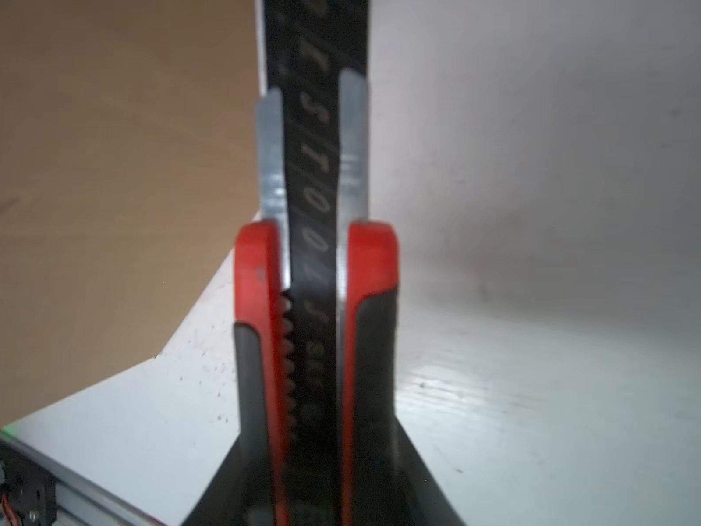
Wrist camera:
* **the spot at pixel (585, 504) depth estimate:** 156 millimetres
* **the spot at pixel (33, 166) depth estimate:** 72 millimetres
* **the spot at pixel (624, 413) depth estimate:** 147 millimetres
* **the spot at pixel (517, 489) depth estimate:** 163 millimetres
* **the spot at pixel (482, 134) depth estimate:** 149 millimetres
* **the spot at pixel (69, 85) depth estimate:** 68 millimetres
